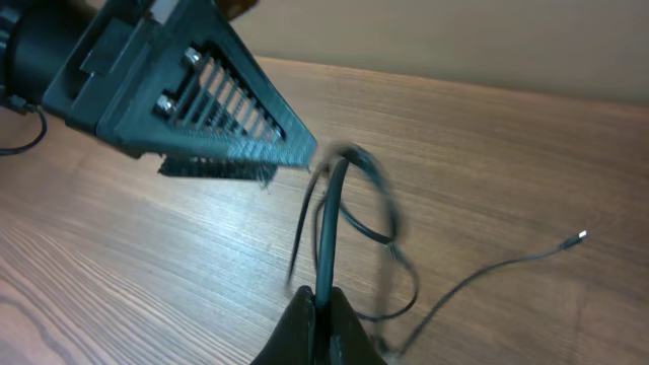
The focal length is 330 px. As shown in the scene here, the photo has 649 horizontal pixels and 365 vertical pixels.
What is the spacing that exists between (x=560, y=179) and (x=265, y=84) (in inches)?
17.88

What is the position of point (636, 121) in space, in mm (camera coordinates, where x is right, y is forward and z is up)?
(437, 452, 84)

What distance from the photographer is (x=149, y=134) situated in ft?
0.384

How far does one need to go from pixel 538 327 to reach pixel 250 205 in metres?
0.406

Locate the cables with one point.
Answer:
(325,238)

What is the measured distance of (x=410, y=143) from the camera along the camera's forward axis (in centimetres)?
51.6

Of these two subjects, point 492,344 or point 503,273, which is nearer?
point 492,344

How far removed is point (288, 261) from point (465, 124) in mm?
342

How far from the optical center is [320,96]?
0.611 m

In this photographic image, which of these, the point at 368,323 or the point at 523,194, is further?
the point at 523,194

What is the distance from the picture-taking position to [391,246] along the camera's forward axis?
439mm

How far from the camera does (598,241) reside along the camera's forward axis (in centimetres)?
38.7

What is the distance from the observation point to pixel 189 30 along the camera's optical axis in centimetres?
12.1

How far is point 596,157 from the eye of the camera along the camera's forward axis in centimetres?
43.8

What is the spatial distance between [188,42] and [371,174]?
1.324ft

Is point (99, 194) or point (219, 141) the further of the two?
point (99, 194)

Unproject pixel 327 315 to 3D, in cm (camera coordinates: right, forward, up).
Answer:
(0.1, 8.0, -3.3)

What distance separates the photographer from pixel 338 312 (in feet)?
0.242
